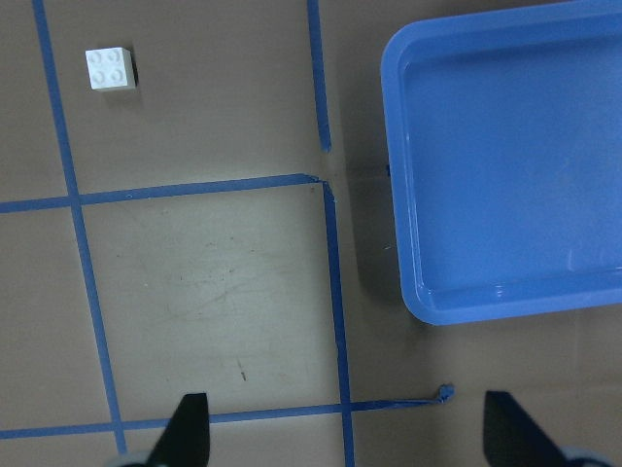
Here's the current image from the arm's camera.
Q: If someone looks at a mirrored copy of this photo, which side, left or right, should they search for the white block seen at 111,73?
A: right
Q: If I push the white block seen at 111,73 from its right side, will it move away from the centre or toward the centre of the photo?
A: away from the centre
